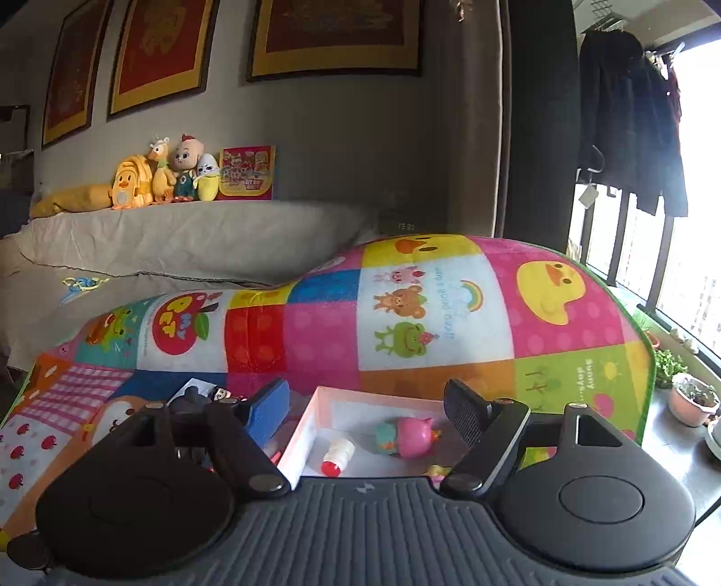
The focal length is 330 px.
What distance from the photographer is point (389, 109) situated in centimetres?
107.9

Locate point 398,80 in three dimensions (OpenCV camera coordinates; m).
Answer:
(0.122, -0.819, 1.034)

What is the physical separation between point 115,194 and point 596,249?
3906 mm

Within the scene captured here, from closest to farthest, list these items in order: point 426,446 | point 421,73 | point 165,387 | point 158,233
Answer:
point 426,446 < point 165,387 < point 421,73 < point 158,233

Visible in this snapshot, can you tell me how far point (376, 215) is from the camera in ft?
3.374

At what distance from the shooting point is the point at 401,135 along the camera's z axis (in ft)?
3.621

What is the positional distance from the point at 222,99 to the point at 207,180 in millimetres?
363

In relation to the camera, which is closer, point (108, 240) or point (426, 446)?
point (426, 446)

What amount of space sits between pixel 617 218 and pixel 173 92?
344.7cm

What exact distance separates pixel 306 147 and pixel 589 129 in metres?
1.145

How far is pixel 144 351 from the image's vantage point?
0.495 meters

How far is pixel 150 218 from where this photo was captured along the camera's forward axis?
1136mm

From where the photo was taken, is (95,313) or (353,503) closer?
(353,503)

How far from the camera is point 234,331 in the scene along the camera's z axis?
1.536 ft

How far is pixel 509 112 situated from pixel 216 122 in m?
1.154

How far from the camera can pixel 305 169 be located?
118.9cm

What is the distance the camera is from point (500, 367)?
40.4cm

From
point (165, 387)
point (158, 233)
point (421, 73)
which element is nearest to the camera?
point (165, 387)

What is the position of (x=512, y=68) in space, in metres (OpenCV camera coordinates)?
(0.327, -0.525, 0.562)

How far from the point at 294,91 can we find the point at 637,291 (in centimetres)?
285.5

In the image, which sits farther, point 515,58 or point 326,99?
point 326,99

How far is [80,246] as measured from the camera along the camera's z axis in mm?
1210

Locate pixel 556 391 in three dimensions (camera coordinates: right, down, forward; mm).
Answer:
(254, 117, 385)
